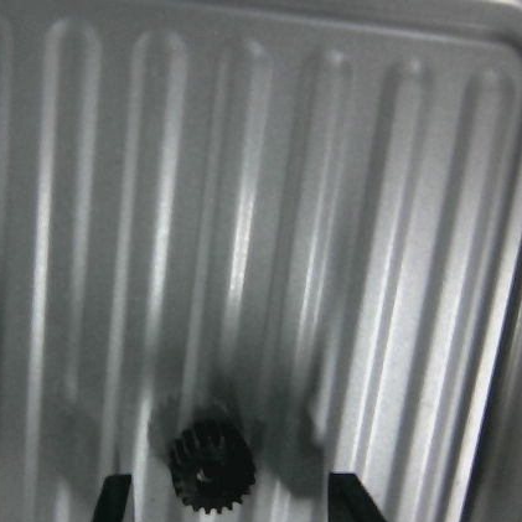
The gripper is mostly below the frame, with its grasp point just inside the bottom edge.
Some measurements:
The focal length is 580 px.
From where the fingers are now, what move reaches the gear? Give all three directions. Left: 0.6 cm / up: 1.8 cm / back: 1.3 cm.
